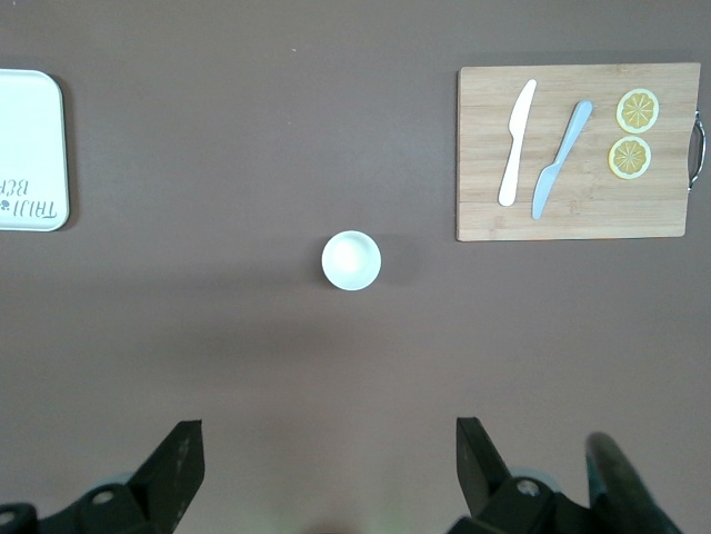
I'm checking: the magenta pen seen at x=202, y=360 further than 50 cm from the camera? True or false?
The camera can't see the magenta pen from here.
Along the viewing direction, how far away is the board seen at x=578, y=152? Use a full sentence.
Seen from the camera, the board seen at x=578, y=152 lies at a depth of 60.8 cm.
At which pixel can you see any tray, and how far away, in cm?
x=30, y=150, 60.4 cm
